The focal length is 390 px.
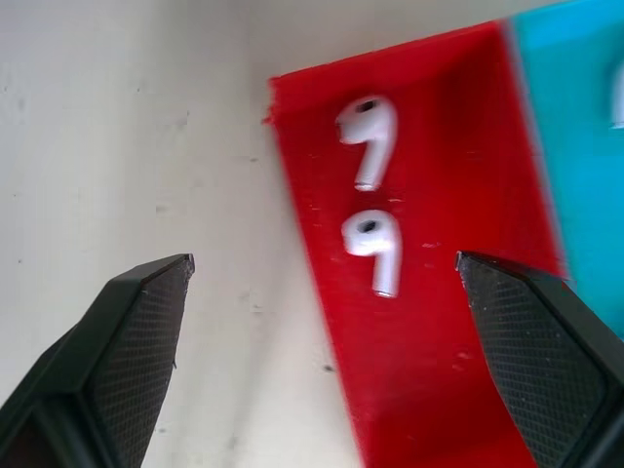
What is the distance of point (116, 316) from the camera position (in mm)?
67

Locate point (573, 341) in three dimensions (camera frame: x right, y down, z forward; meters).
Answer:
(0.044, 0.018, 0.062)

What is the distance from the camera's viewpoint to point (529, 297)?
0.236ft

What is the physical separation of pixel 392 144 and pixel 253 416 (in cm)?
12.2

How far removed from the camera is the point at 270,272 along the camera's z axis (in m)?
0.152

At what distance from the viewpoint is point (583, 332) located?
0.205 feet

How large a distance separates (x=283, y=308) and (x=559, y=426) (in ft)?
0.336

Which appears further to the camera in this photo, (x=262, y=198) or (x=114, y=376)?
(x=262, y=198)

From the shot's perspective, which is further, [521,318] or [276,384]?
[276,384]

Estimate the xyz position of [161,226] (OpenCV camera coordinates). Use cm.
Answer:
(-5.7, -0.3, 15.2)

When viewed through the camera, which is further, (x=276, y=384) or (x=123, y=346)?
(x=276, y=384)

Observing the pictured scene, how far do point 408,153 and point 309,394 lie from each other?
0.102m

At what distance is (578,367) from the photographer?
0.199 ft

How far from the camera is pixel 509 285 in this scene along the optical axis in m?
0.079

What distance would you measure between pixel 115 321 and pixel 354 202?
3.78 inches

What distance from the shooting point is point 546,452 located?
0.225 ft

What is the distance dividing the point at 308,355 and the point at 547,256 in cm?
9.2

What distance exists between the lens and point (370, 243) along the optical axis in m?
0.133

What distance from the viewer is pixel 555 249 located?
117 millimetres

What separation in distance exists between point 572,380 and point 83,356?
0.079 m

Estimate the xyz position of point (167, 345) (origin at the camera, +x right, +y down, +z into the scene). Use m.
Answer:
(-0.031, 0.025, 0.085)
